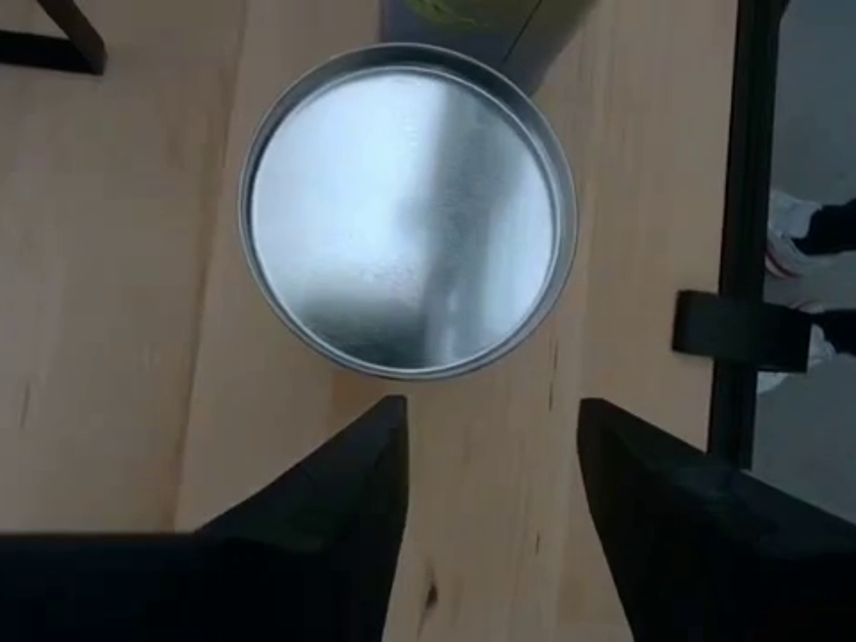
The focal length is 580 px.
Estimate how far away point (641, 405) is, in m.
0.233
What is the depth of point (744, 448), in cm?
24.1
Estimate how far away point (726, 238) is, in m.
0.242
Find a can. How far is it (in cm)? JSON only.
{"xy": [407, 198], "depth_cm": 12.1}
